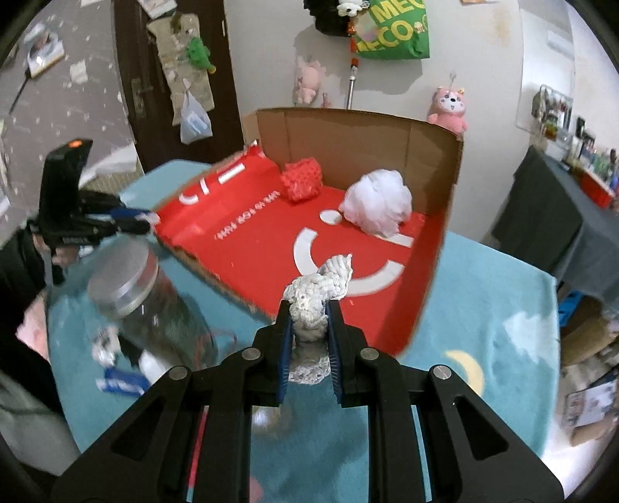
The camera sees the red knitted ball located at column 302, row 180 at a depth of 34.9 cm.
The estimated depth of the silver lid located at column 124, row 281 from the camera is 10.8 cm.
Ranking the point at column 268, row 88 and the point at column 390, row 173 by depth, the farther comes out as the point at column 268, row 88.
